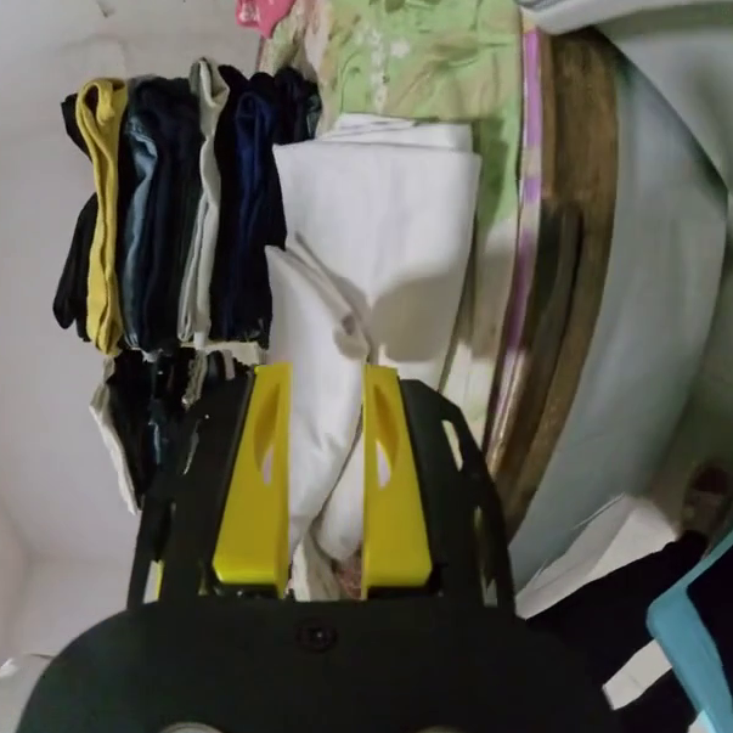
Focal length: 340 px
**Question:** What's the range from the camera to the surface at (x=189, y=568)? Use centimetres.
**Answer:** Close to 5.4 centimetres.

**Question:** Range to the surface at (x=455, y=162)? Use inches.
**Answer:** It's roughly 4.4 inches from the lens.

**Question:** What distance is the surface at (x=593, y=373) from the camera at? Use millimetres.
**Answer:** Roughly 194 millimetres from the viewpoint.

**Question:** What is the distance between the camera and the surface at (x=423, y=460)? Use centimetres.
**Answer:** I'd estimate 8.3 centimetres.

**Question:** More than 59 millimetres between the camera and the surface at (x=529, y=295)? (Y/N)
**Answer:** Y

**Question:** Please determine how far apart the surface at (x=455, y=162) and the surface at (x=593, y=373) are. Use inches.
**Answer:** They're about 6.3 inches apart.

